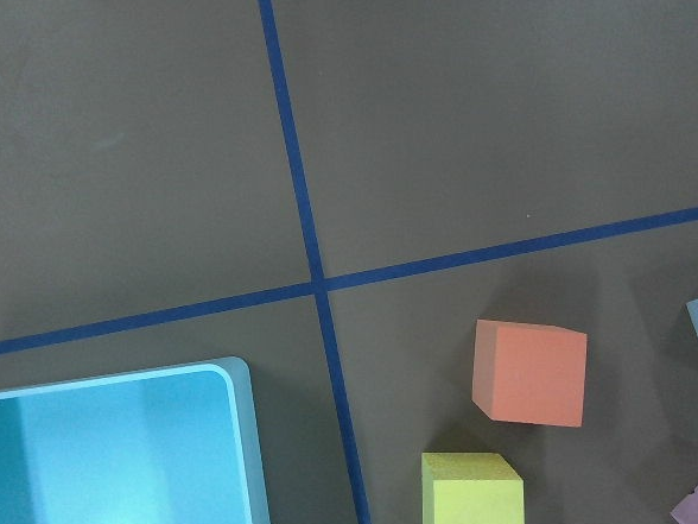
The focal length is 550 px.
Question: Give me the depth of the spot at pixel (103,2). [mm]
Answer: 488

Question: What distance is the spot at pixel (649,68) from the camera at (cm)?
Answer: 49

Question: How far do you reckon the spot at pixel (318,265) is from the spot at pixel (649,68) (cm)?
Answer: 34

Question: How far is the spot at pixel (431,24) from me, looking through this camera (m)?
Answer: 0.49

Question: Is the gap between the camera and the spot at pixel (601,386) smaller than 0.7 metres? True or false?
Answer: true

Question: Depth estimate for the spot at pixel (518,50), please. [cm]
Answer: 49

